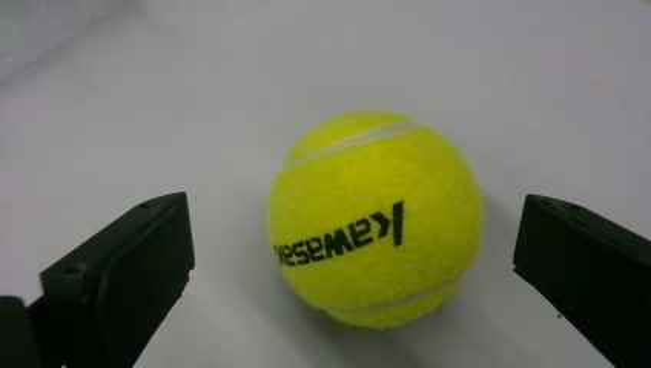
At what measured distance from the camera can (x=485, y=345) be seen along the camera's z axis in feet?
0.39

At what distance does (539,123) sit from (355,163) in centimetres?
12.3

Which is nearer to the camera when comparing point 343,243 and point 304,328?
point 343,243

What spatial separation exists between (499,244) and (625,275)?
2.92 inches

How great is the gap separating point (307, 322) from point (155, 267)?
7.2 cm

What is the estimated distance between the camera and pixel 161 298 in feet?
0.24

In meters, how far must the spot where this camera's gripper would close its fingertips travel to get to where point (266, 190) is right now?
0.05

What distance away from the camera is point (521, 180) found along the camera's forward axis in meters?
0.14

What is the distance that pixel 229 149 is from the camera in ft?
0.54

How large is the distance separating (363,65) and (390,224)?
0.416 ft

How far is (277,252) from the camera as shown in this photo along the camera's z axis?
0.10 metres

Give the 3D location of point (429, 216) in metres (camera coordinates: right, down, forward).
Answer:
(0.024, 0.008, 0.077)

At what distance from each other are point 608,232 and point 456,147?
0.295 ft

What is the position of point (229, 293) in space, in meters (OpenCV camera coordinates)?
(-0.038, 0.044, 0.134)

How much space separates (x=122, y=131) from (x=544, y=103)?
0.699ft

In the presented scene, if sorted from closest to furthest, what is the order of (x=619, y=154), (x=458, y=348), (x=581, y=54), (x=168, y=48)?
1. (x=458, y=348)
2. (x=619, y=154)
3. (x=581, y=54)
4. (x=168, y=48)

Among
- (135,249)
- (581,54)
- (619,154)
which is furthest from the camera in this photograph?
(581,54)

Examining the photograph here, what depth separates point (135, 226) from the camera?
70 mm

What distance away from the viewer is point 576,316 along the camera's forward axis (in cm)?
7.2

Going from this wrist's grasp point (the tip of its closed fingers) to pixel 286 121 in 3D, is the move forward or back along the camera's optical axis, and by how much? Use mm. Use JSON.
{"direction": "forward", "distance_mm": 55}

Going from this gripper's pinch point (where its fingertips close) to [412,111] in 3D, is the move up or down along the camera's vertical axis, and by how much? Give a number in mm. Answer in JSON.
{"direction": "up", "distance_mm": 42}

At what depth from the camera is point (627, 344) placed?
6.2cm

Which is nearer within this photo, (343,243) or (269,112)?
(343,243)

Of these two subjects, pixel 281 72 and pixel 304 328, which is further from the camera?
pixel 281 72

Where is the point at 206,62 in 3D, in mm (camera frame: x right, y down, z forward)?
(-67, -69, 189)

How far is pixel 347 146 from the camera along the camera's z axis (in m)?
0.08

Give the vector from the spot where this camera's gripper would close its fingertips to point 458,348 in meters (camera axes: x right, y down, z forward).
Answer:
(0.039, 0.053, 0.007)
